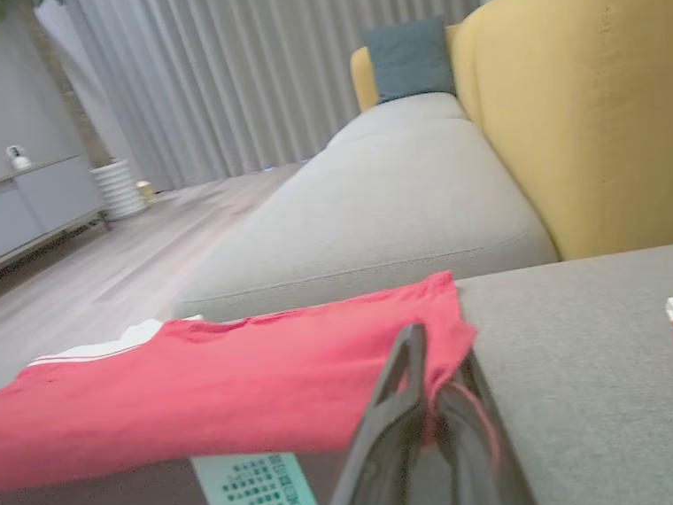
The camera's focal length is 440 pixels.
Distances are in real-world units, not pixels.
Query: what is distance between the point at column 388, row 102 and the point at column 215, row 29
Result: 1.83 m
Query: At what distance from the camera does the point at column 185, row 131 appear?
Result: 4.03 m
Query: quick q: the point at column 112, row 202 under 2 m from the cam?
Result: No
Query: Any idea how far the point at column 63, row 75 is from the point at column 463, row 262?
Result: 3.68 m
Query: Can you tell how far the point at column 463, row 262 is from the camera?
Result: 0.54 m
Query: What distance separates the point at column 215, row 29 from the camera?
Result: 3.70 m
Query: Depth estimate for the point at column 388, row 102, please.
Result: 2.55 m
